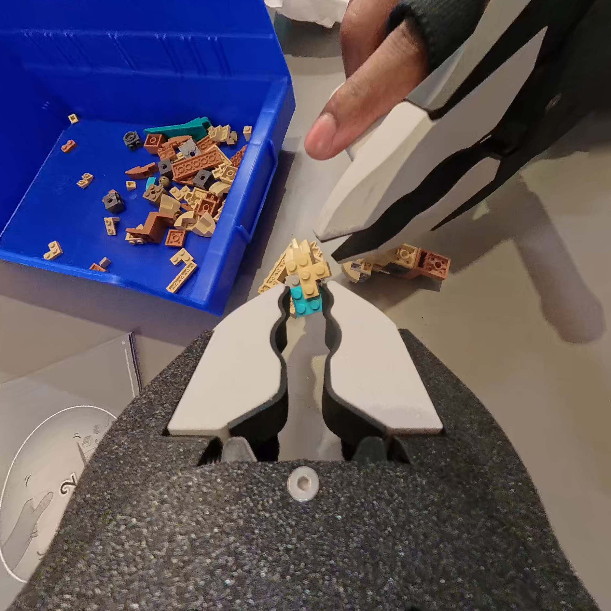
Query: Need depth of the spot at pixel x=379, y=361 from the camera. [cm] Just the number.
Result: 8.1
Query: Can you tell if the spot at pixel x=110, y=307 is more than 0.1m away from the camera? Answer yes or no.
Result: Yes.
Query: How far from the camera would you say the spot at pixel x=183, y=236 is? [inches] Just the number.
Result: 9.4
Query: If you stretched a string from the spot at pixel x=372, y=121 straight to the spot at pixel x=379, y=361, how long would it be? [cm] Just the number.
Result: 9.0
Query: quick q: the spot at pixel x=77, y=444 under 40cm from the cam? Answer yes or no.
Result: Yes.
